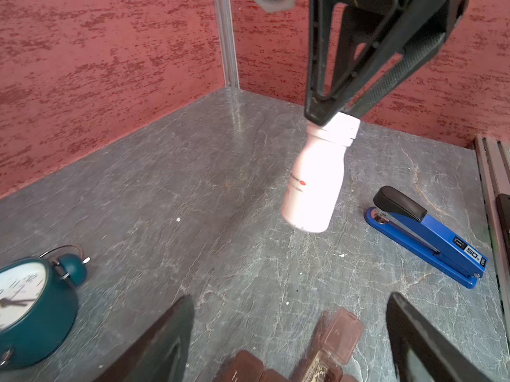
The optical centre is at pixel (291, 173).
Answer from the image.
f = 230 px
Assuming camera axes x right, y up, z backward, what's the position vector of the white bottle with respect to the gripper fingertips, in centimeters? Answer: (1.8, 5.3, -4.7)
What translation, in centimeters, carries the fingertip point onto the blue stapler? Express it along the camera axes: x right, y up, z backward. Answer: (15.1, -0.3, -22.5)
